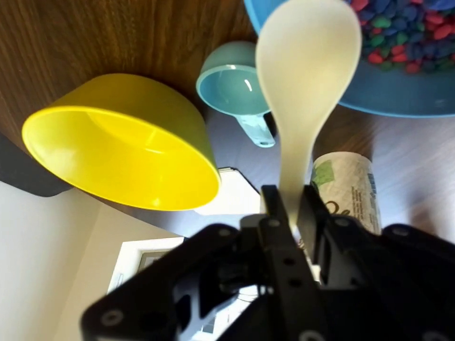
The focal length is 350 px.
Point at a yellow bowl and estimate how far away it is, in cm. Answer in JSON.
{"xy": [122, 158], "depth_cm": 39.1}
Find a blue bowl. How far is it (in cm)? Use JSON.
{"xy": [430, 97], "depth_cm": 18.9}
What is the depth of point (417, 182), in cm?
37.8
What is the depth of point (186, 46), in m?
0.264
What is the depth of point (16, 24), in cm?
27.5
